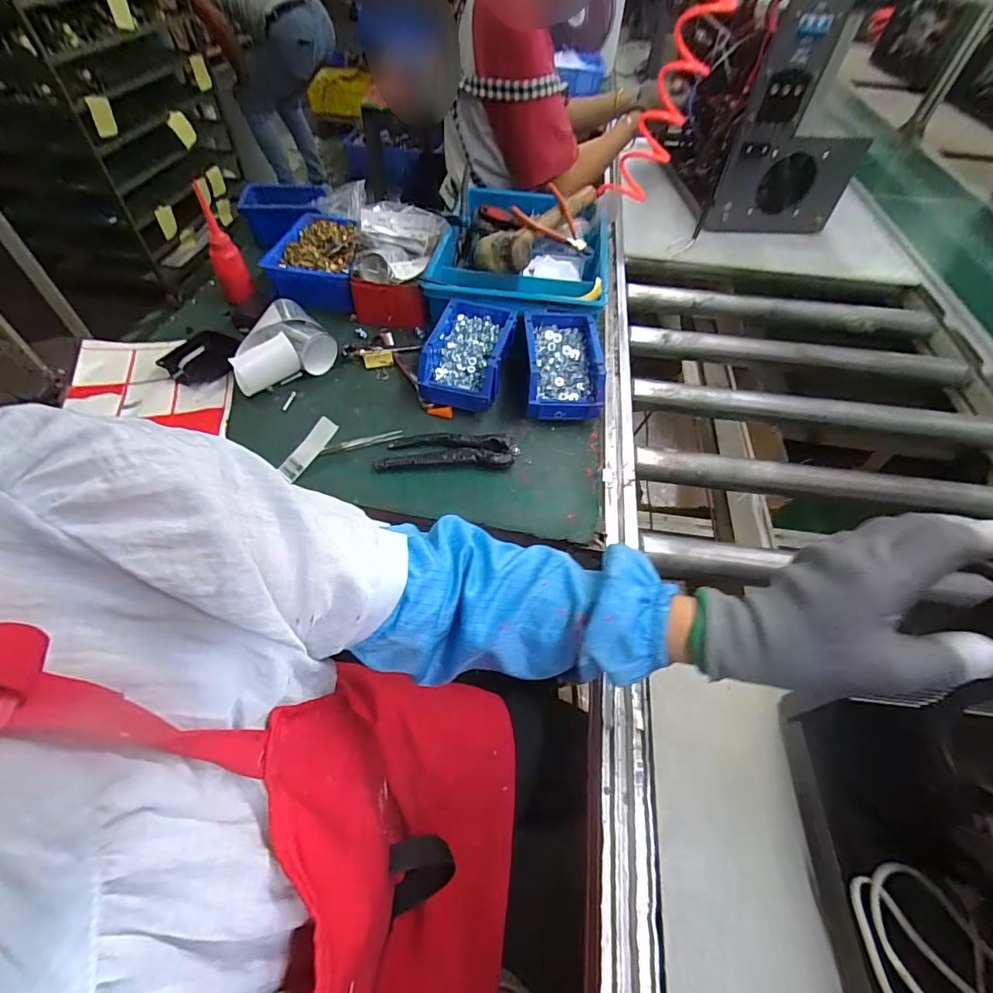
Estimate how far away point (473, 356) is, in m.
0.632
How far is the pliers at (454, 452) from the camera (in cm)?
59.1
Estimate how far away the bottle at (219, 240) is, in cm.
71.9
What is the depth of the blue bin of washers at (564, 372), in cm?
66.1
